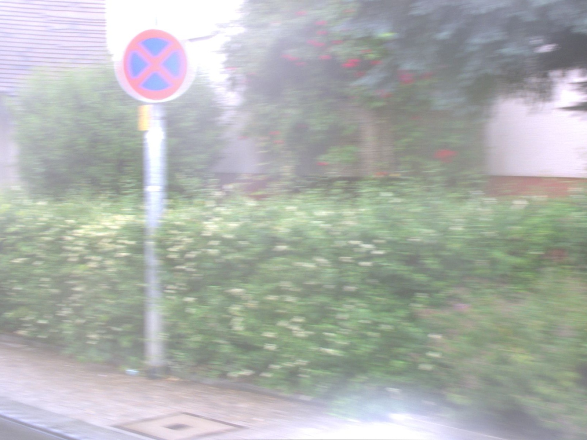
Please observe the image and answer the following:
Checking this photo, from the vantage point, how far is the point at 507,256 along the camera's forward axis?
7465 millimetres

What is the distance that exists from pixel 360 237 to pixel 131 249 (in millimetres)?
2914

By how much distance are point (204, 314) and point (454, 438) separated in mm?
2724

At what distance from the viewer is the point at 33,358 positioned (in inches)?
468

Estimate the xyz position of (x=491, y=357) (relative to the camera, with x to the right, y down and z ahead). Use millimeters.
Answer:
(1113, 771, 7065)

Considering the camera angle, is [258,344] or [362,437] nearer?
[362,437]

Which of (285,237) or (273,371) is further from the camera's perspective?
(273,371)

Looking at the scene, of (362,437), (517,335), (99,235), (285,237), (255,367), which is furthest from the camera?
(99,235)

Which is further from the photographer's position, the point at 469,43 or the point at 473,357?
the point at 469,43

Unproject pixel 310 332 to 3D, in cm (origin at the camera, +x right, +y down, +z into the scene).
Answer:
(12, 76, 859)

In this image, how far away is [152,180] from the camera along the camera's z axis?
18.9 metres

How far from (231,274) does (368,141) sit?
8.77 m

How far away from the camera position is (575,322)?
6.76 meters

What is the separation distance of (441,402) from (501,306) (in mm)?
907

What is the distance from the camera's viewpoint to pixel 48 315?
12.0 metres

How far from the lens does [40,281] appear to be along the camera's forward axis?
12.2m

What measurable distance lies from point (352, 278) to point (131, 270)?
9.11ft

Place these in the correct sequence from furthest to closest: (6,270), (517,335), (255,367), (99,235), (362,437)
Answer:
1. (6,270)
2. (99,235)
3. (255,367)
4. (362,437)
5. (517,335)

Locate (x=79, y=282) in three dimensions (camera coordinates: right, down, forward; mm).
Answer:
(-1973, 567, 11597)

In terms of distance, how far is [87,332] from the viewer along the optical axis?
37.8 ft

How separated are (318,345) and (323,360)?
0.76 feet

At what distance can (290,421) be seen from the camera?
27.2ft

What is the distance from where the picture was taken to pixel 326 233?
841 centimetres
